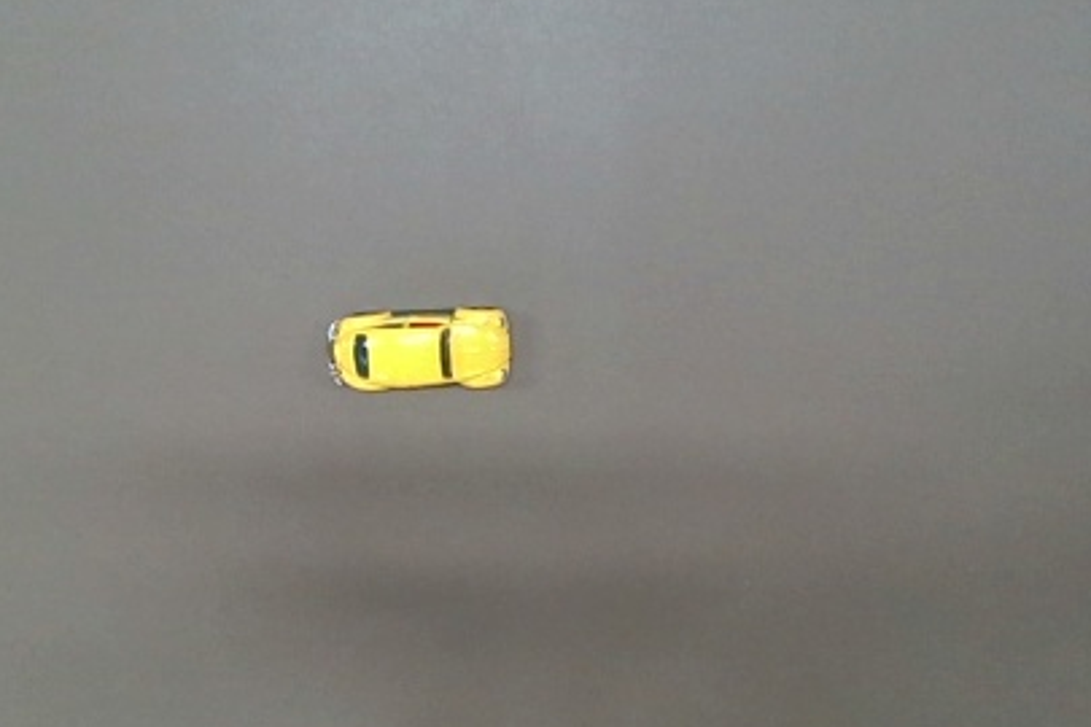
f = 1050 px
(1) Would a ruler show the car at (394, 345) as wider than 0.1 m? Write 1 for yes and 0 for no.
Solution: 0
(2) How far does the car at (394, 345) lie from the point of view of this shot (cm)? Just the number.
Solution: 61.1
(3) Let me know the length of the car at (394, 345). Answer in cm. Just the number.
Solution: 10.7
